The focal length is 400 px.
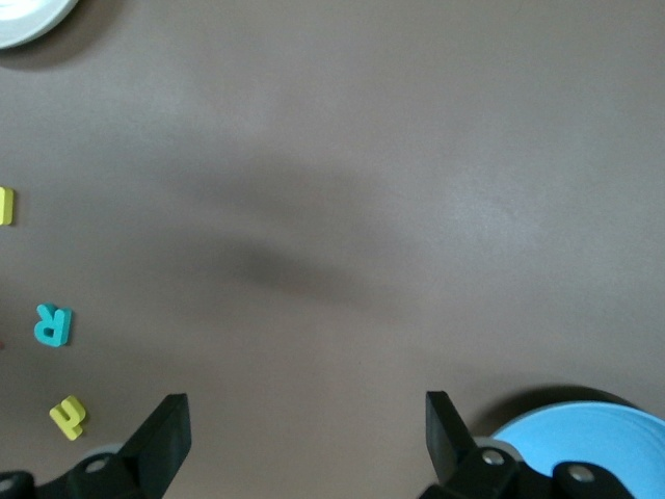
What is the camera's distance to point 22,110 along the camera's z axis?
0.325 meters

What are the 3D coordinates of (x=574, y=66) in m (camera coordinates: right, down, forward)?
(0.172, -0.133, 0.287)

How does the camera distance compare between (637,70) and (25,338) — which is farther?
(25,338)

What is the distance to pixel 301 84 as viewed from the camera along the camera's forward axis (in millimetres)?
304

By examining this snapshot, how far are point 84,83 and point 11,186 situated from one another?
0.108 meters

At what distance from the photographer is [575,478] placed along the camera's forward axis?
0.305 ft

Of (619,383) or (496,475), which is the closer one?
(496,475)

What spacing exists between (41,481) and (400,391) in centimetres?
34.3

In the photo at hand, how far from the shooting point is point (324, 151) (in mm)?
309

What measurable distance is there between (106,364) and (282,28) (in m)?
0.315

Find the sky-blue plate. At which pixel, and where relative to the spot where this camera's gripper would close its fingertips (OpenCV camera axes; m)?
[592, 427], offset (0.214, 0.080, 0.150)

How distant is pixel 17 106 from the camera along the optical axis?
325mm

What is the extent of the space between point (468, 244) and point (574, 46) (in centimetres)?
15.9

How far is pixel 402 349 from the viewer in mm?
325

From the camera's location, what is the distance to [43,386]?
0.357 meters

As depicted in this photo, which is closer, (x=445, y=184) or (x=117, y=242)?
(x=445, y=184)

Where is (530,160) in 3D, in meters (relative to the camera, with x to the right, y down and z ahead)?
(0.146, -0.067, 0.298)

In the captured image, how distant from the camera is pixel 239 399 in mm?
343
